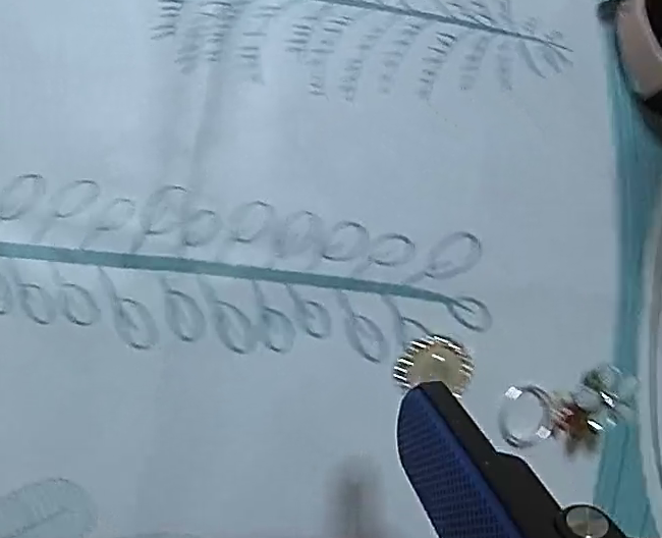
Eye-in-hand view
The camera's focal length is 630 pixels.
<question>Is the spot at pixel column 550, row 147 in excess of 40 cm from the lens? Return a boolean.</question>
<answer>False</answer>
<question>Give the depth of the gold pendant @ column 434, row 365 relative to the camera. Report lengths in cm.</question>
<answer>Approximately 16.8 cm.</answer>
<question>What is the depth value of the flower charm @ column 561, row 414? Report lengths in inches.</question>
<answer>The camera is 7.0 in from the flower charm @ column 561, row 414.</answer>
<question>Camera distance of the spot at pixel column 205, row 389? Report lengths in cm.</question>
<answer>I'd estimate 15.3 cm.</answer>
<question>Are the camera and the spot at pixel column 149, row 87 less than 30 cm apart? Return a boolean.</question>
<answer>True</answer>
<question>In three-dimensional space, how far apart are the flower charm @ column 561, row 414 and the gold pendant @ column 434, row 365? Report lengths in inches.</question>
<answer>They're about 1.8 in apart.</answer>
